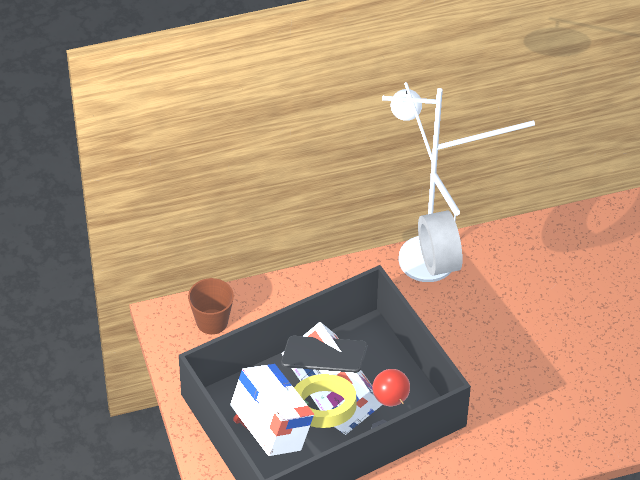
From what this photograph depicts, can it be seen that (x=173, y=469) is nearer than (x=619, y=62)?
No

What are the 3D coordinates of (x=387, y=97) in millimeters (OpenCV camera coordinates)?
(112, -237, 3620)

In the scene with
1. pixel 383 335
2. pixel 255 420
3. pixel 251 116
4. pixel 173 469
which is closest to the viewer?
pixel 255 420

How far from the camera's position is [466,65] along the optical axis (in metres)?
4.25

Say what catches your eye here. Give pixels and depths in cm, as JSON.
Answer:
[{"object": "cup", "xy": [211, 304], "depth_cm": 391.5}, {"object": "box", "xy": [271, 409], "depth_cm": 358.7}]

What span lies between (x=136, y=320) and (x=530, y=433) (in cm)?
73.3

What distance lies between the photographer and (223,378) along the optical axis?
12.556ft

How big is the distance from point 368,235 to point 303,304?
798 millimetres

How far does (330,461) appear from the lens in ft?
11.86

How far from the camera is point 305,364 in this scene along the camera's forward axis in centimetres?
373.6

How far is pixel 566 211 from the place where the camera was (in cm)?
407.9

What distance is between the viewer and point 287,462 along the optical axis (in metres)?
3.72

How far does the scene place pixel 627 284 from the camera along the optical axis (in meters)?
3.97

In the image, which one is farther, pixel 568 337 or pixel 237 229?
pixel 237 229

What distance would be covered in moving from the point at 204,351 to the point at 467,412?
0.46m

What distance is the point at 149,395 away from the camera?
4779 millimetres

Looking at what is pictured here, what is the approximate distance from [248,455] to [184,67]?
80.8 cm

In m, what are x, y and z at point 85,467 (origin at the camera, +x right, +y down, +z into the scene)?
(-0.507, 0.492, 4.715)
